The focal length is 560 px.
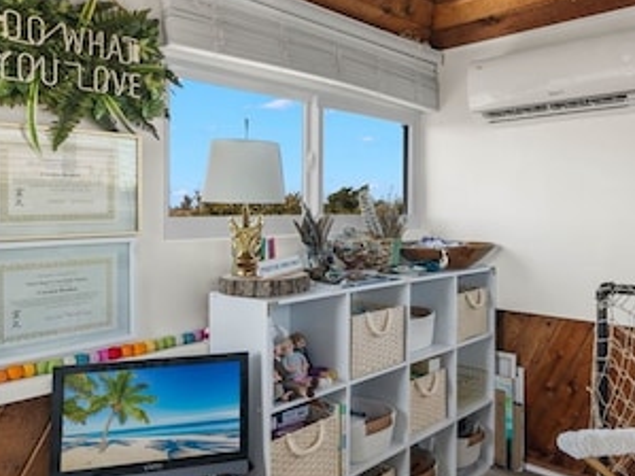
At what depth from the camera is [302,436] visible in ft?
6.39

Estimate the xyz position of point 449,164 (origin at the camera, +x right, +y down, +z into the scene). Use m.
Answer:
(0.73, -0.40, 2.93)

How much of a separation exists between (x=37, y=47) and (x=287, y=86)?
985 mm

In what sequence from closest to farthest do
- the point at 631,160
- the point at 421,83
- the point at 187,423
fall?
the point at 187,423
the point at 631,160
the point at 421,83

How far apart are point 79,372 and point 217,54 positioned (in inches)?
44.8

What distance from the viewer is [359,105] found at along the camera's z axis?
2761 millimetres

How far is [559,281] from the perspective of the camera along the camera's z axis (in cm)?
248

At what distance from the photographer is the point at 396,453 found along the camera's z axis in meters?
2.26

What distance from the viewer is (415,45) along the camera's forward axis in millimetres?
2780

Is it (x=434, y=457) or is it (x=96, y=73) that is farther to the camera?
(x=434, y=457)

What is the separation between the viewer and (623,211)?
2.23m

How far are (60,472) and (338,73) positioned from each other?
1.75 meters

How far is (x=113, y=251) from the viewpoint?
199 cm

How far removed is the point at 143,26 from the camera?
6.44ft

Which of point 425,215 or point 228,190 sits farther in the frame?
point 425,215

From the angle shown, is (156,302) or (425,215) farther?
(425,215)

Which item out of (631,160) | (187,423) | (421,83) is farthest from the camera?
(421,83)

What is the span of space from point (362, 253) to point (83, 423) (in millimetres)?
1093

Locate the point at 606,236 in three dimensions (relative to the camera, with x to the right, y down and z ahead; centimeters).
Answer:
(130, 0, 230)

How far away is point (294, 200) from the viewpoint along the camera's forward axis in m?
2.57

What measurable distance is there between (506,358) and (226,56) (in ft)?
6.18

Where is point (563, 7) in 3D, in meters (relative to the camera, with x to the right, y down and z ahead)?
(1.12, -1.05, 2.32)

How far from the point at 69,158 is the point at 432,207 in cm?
178
